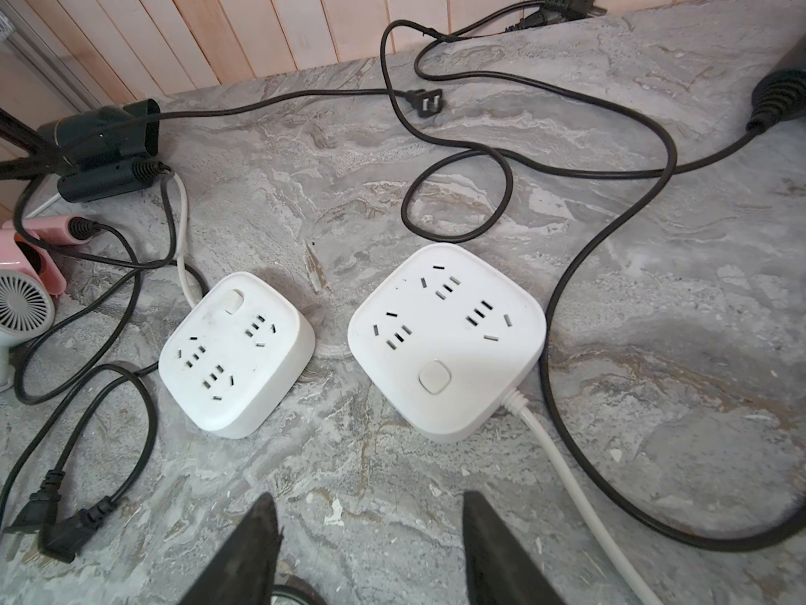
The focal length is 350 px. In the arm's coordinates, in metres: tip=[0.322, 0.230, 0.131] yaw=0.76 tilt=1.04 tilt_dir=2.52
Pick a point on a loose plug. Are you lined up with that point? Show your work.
Loose plug: pixel (428, 101)
Going straight down, the gripper lands at: (440, 528)
Gap right in the picture ≈ 0.022 m (as if seen from straight overhead; perspective puts the point's pixel left of the landing spot)
Gap up in the picture ≈ 0.343 m
Picture right, in the arm's axes = (cos(yaw), sin(yaw)) = (cos(0.76), sin(0.76)) = (0.725, 0.689)
Picture up, in the arm's axes = (-sin(yaw), cos(yaw)) = (-0.689, 0.725)
Move = gap right * picture right + gap up * picture up = 0.022 * (0.725, 0.689) + 0.343 * (-0.689, 0.725) = (-0.220, 0.264) m
Target = tip + move = (0.322, 0.230) + (-0.220, 0.264) = (0.102, 0.494) m
Distance to move = sqrt((-0.220)^2 + 0.264^2) = 0.344 m
Lined up (within 0.02 m)? 0.344 >= 0.02, so no
